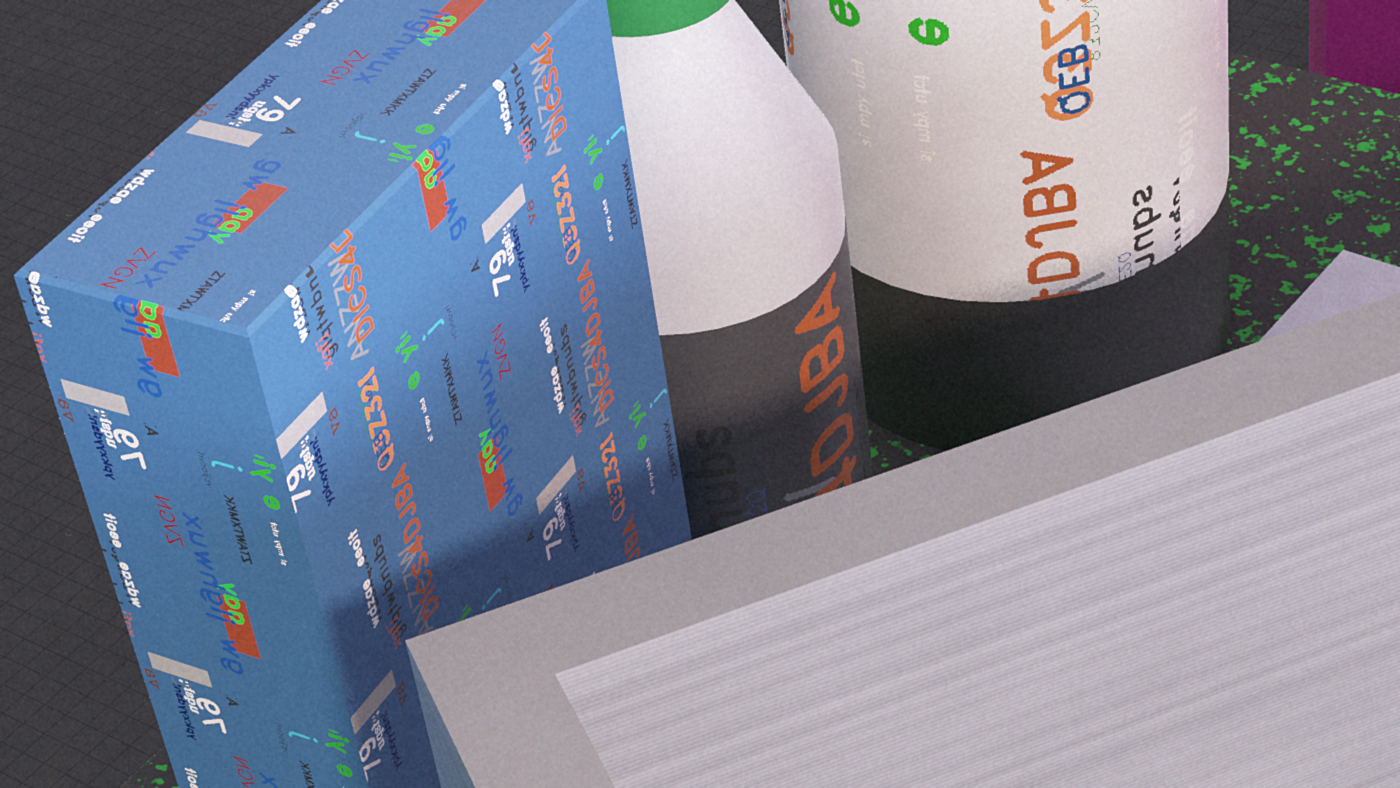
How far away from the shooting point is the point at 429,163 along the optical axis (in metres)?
0.40

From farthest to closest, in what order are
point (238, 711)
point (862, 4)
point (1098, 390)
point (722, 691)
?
1. point (1098, 390)
2. point (862, 4)
3. point (238, 711)
4. point (722, 691)

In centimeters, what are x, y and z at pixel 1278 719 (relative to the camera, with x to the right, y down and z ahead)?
(7.3, 4.1, 37.8)

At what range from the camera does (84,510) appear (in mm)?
2121

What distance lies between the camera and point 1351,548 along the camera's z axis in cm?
36.5

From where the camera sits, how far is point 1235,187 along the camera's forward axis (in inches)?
26.58

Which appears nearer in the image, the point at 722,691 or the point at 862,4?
the point at 722,691

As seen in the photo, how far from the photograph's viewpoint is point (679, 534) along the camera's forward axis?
19.32 inches

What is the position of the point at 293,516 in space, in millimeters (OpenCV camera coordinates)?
(-53, 16, 391)

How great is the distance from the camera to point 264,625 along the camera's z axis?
16.13 inches

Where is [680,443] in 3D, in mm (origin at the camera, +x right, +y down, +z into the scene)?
(-3, 9, 516)

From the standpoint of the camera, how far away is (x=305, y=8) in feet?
8.66

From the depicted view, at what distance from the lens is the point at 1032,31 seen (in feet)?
1.79

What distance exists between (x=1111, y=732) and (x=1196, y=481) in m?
0.04

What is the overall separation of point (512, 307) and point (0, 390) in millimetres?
1887

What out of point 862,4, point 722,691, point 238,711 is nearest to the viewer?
point 722,691

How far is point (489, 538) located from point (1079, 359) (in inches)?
7.63

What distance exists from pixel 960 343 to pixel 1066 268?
0.03 meters

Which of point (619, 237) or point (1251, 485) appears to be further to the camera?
point (619, 237)

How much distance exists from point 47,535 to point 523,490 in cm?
172.1

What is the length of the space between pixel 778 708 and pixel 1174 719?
57 mm

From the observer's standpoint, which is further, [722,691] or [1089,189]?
[1089,189]

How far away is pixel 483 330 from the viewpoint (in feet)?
1.38
